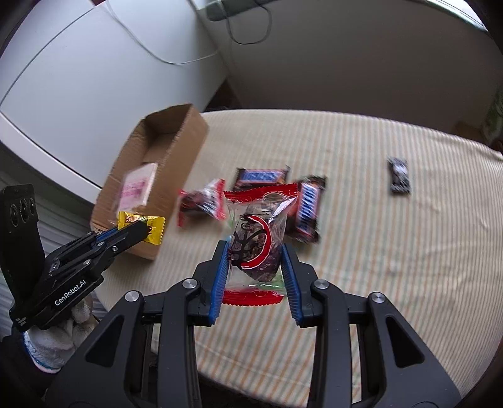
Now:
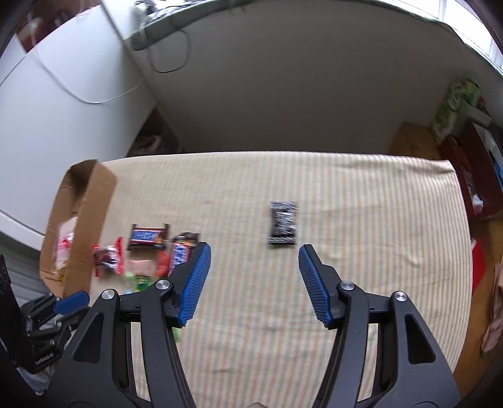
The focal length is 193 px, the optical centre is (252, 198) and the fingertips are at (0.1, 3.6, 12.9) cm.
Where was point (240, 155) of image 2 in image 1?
[352, 116]
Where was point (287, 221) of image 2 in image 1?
[403, 174]
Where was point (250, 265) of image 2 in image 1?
[374, 209]
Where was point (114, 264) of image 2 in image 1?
[213, 208]
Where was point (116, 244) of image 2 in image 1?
[217, 187]
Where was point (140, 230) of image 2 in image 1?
[254, 171]
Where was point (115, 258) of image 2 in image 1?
[214, 202]
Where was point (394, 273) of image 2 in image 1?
[473, 232]
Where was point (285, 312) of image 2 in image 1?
[404, 256]
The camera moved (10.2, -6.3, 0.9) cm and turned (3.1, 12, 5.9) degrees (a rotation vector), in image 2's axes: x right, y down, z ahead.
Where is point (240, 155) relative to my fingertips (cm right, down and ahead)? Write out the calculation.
Match in image 1: (352, 116)
Lens distortion: too large to triangulate
Estimated depth ~ 27.1 cm
Right of the camera ~ -1.7 cm
Down from the camera ~ -6.2 cm
Offset = (right, down, depth) - fingertips = (-1.7, -6.2, 27.1) - (0.1, 3.6, 12.9) = (-1.8, -9.8, 14.2) cm
Would the fingertips close on that exact spot? no
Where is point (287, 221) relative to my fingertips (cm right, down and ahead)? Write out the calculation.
Match in image 1: (403, 174)
Lens distortion: too large to triangulate
Estimated depth ~ 21.6 cm
Right of the camera = (x - centre x) * depth / focal length = (287 - 252) * 21.6 / 193 = 3.9 cm
Down from the camera = (y - centre y) * depth / focal length = (221 - 198) * 21.6 / 193 = 2.6 cm
Offset = (right, down, depth) - fingertips = (3.9, 2.6, 21.6) - (0.1, 3.6, 12.9) = (3.8, -1.0, 8.7) cm
Would the fingertips close on that exact spot? no
